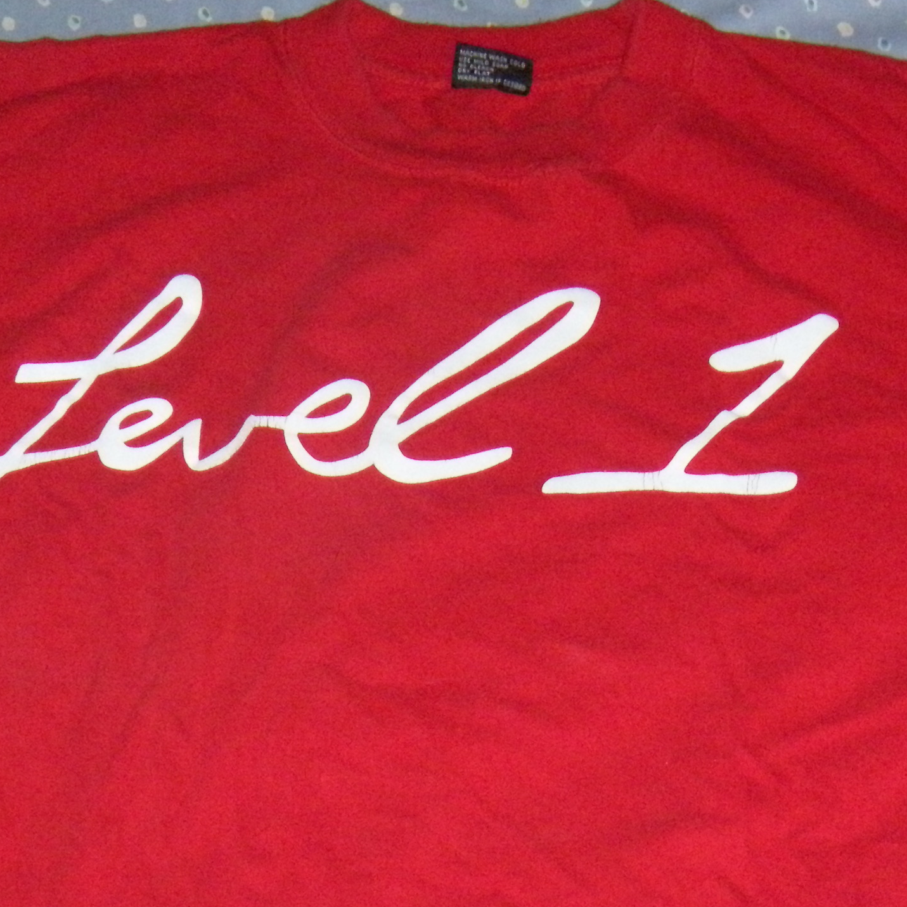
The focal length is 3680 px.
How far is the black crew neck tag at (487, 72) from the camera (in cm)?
146.2
